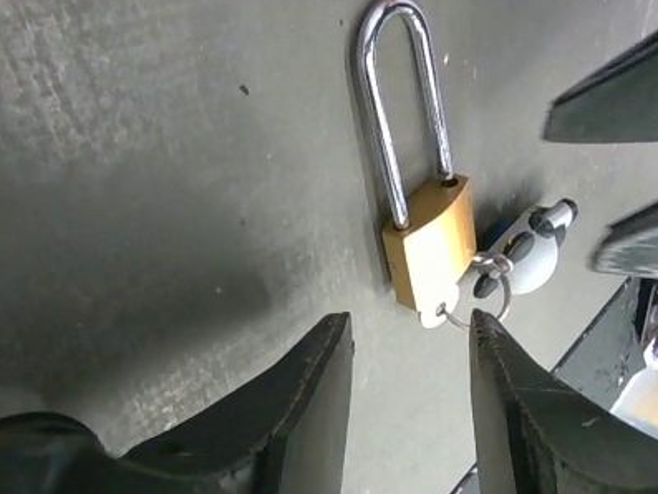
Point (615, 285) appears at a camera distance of 36 cm.
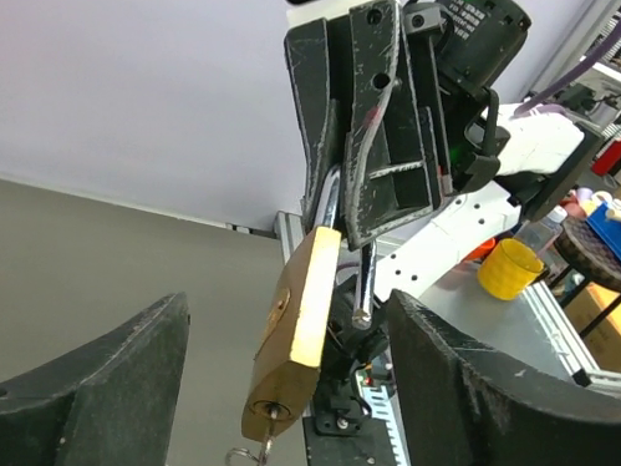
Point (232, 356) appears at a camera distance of 61 cm.
